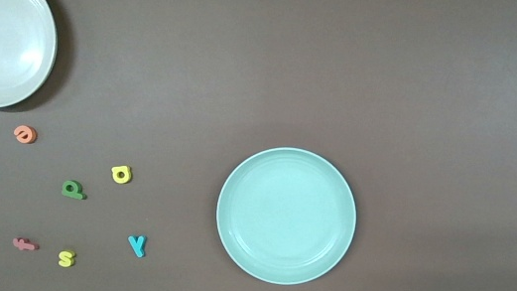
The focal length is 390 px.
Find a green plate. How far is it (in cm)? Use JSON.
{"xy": [286, 208], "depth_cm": 56.8}
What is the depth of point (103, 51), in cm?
54.8
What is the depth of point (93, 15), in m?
0.542
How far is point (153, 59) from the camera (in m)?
0.548
